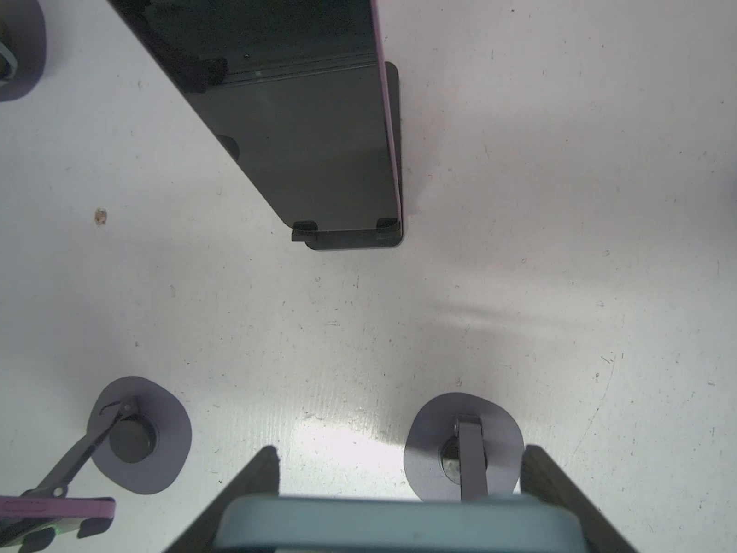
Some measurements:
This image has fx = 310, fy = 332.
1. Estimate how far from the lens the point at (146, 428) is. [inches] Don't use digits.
Nine inches.
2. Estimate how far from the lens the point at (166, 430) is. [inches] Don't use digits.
Nine inches.
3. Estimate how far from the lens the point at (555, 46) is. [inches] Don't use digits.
Eight inches.
